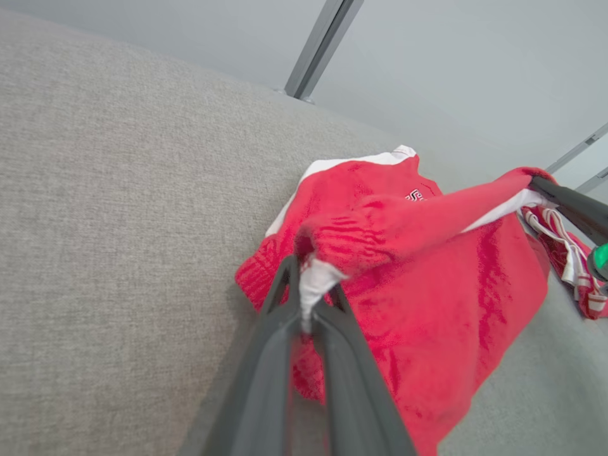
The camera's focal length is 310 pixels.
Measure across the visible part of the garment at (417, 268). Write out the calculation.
Actual span ≈ 17.6 cm
Edge pixels: (298, 185), (515, 336)
Span in pixels = √((515 − 298)² + (336 − 185)²) = 264 px
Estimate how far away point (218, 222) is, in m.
0.183
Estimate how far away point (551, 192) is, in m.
0.265
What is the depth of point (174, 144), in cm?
20.7
